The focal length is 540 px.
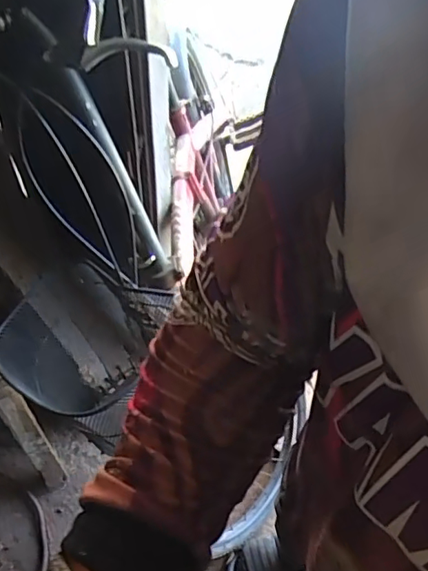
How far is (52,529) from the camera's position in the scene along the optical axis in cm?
115.9

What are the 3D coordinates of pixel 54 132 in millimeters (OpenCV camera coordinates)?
(-177, -157, 643)

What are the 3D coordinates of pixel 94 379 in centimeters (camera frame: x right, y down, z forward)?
(-27.8, 22.2, 122.7)

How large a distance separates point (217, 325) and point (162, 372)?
4.3cm

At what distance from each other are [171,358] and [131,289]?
0.477 m

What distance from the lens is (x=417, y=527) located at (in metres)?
0.239

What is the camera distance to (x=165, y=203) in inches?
41.81

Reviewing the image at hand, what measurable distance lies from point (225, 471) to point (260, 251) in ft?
0.425

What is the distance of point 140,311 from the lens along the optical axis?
826mm

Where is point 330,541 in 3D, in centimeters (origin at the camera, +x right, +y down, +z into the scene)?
(7.4, 15.9, 31.4)

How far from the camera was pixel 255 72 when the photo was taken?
7.368 feet

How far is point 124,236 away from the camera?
2.639 ft

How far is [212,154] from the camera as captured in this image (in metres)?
1.413

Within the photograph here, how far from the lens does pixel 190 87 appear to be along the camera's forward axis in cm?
163.2

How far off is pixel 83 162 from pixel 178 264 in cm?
23.9

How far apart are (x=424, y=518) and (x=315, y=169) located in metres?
0.157

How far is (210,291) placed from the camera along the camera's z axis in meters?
0.324

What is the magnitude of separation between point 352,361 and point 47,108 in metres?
0.479
